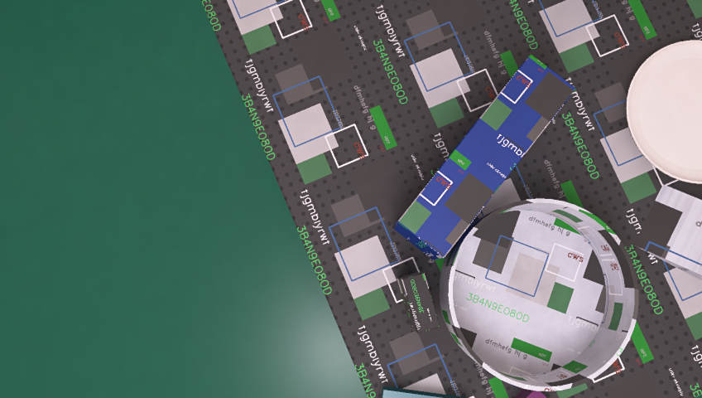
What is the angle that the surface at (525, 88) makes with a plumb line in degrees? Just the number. 90
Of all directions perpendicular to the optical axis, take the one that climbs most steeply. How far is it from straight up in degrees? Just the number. 84
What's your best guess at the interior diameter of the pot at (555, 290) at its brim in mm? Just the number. 182
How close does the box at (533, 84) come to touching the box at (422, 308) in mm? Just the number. 22
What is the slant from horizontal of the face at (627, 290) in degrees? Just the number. 90
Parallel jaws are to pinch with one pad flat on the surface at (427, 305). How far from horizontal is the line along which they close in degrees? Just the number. 90
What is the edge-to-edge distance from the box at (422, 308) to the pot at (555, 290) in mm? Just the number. 13
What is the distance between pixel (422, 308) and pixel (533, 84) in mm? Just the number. 252
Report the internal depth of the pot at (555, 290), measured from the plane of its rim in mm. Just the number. 73
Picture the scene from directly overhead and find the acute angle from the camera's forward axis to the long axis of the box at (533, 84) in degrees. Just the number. 37
